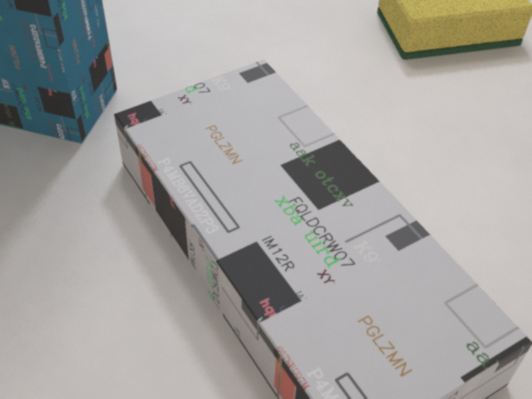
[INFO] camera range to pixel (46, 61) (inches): 16.0
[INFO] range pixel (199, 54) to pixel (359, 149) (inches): 5.5
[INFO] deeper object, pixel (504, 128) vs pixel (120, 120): pixel (504, 128)
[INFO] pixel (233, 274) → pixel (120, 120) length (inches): 4.9
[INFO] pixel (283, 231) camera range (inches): 14.1
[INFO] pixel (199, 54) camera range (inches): 20.2
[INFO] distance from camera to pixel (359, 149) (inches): 18.0
